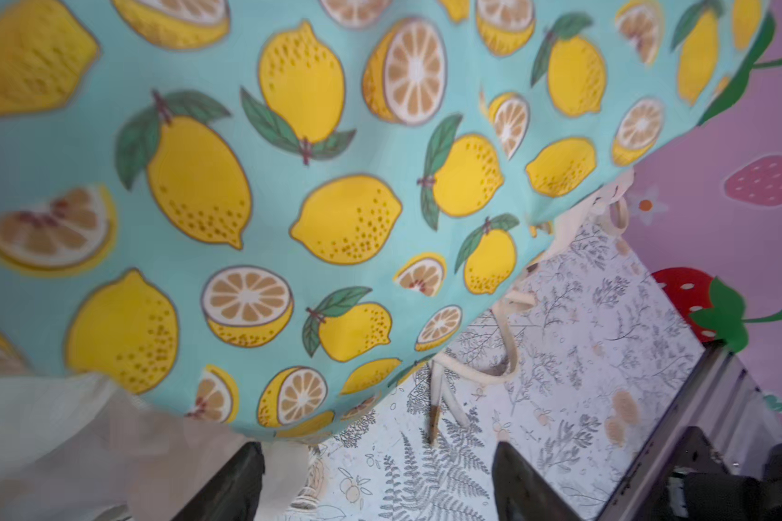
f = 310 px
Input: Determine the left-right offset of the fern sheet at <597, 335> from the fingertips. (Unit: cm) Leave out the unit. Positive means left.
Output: -27.3
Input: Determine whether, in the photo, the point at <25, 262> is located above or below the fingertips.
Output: above
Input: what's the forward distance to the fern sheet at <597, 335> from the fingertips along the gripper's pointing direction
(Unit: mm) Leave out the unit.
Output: 256
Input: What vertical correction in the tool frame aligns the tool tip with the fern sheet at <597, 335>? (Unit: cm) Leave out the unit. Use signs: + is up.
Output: -15.5
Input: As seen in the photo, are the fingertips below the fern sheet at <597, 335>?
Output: yes
